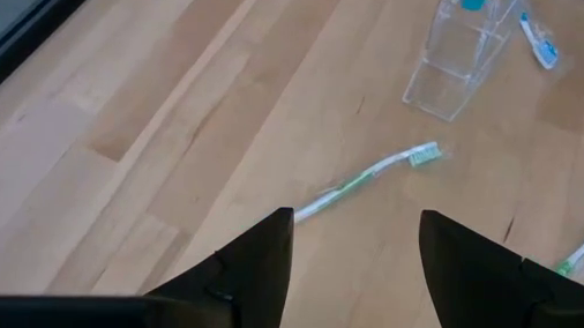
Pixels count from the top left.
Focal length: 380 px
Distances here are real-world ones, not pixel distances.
(1) need distance the point at 5,237 to the point at 195,56
A rough figure will do. Don't use digits.
Solution: twenty-two centimetres
(2) Can you tell how far the point at 195,56 is from the camera? A rough figure will do. Don't use digits.
Solution: thirty-eight centimetres
(3) i need the depth for the point at 581,27
A rough figure will do. Don't use digits.
Solution: forty centimetres
(4) nearer the camera? the point at 324,121 or the point at 79,4
Solution: the point at 324,121
(5) what depth is the point at 257,271 at
A rough figure will do. Don't use digits.
Solution: seven centimetres
(6) depth of the point at 477,37 relative to the point at 5,237, how much more
A rough figure will do. Don't use digits.
Solution: eight centimetres
